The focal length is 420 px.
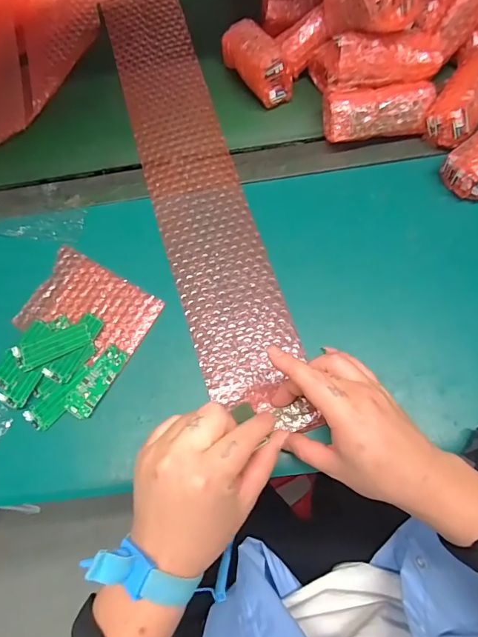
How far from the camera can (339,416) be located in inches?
12.09

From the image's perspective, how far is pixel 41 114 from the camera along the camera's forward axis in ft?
1.594

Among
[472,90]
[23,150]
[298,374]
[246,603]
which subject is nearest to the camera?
[298,374]

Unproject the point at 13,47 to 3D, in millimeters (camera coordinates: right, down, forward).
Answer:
(-272, -325, 504)

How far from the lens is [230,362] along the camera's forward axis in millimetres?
388

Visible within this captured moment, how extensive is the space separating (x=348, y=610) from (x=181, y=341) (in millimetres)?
291

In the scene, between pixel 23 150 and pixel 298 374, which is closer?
pixel 298 374

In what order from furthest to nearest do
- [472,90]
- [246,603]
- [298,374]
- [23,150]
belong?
[23,150] → [472,90] → [246,603] → [298,374]

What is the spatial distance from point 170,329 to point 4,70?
37.7 centimetres

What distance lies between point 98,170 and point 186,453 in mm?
366

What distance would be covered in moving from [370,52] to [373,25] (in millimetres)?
23

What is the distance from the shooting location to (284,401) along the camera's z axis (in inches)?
14.44

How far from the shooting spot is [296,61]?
1.519 ft

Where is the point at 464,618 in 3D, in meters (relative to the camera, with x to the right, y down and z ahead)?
(0.210, 0.281, 0.385)

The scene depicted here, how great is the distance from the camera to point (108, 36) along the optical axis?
521 mm

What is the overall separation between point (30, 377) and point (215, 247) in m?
0.221

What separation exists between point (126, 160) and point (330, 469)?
1.295ft

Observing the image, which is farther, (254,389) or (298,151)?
(298,151)

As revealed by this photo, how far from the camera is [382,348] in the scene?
1.325 feet

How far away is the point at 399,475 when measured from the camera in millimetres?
302

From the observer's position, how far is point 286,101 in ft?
1.559

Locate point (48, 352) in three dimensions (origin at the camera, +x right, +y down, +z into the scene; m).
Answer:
(-0.184, 0.034, 0.390)

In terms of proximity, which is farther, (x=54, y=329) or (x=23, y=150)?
(x=23, y=150)
